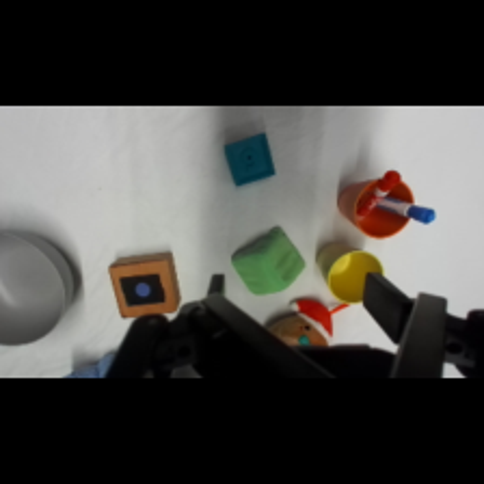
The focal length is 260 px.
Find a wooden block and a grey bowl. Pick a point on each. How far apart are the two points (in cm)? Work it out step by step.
Wooden block: pixel (145, 284), depth ≈ 40.0 cm
Grey bowl: pixel (35, 281), depth ≈ 42.6 cm
Difference in the image plane ≈ 19.0 cm
Depth difference = 42.6 − 40.0 = 2.6 cm
Straight-line distance = √(difference in the image plane² + depth difference²) = √(19.0² + 2.6²) = 19.2 cm
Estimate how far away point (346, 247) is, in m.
0.396
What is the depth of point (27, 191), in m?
0.392
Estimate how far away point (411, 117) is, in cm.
39.4
